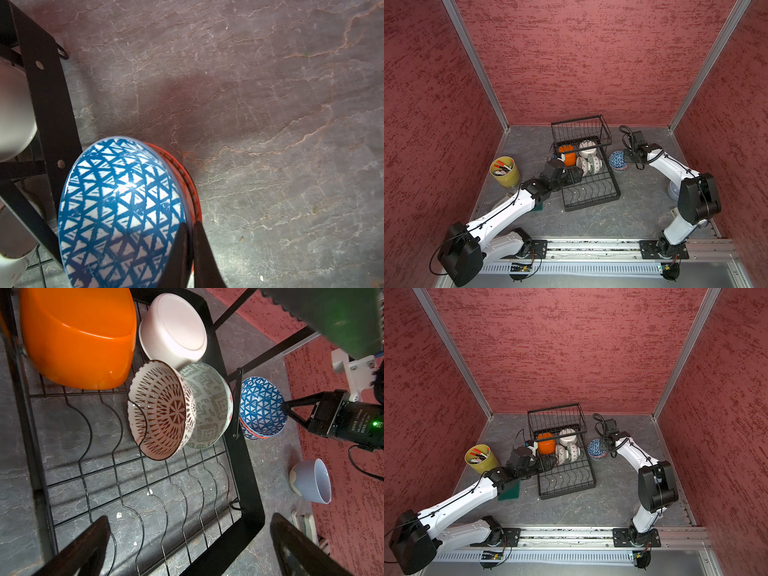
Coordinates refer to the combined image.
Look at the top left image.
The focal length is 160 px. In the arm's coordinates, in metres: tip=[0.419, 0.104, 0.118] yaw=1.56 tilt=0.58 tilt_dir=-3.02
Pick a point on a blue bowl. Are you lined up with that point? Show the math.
Blue bowl: at (120, 212)
Where the gripper would land: (193, 193)
Gap right in the image ≈ -0.066 m
Gap up in the image ≈ -0.006 m
Image right, in the arm's axes = (cos(yaw), sin(yaw)) = (cos(1.56), sin(1.56)) = (0.011, 1.000)
Image up, in the arm's axes = (-sin(yaw), cos(yaw)) = (-1.000, 0.011)
Move = gap right * image right + gap up * image up = -0.066 * (0.011, 1.000) + (-0.006) * (-1.000, 0.011) = (0.005, -0.066) m
New position = tip + move = (0.419, 0.104) + (0.005, -0.066) = (0.424, 0.038) m
Length of the move = sqrt(0.005^2 + (-0.066)^2) = 0.066 m
Lined up (within 0.02 m)? 0.066 >= 0.02, so no
